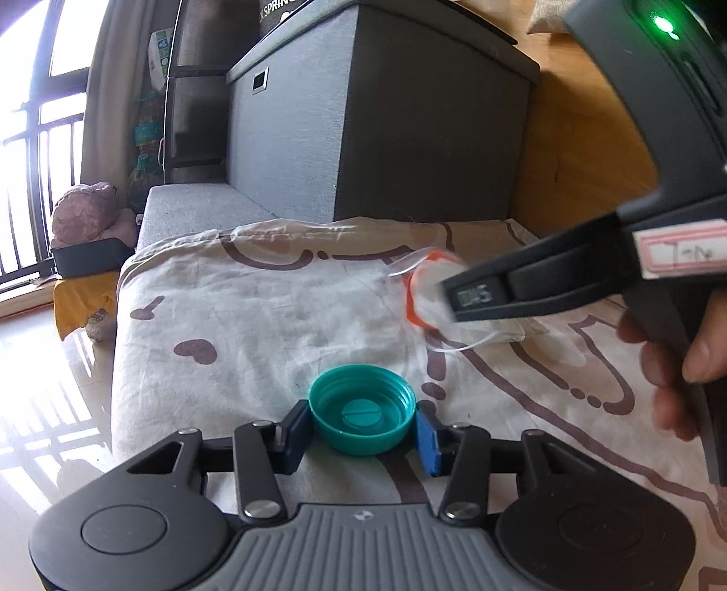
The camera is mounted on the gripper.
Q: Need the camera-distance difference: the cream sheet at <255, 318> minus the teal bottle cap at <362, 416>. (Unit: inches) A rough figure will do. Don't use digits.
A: Three inches
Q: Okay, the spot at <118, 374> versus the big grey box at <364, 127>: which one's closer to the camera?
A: The spot at <118, 374>
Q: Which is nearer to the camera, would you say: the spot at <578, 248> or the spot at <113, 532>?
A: The spot at <113, 532>
